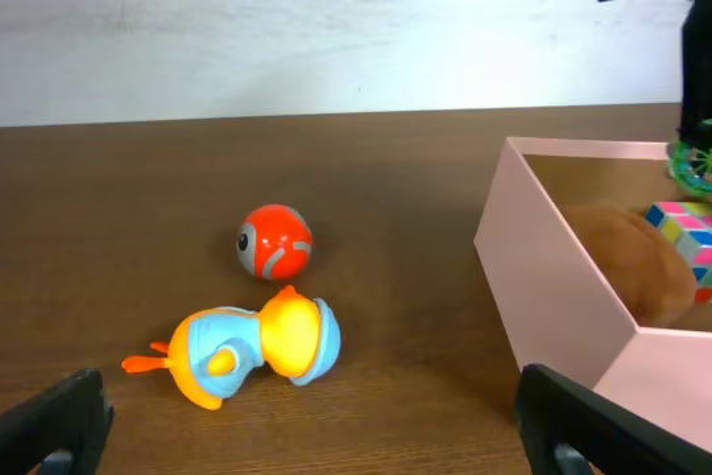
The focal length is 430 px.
When passing the red ball over to the colourful cube at (698, 224), does the object travel rightward in the photo?
yes
Starting above the red ball, does the gripper need to move right in the image to reach the colourful cube at (698, 224)?
yes
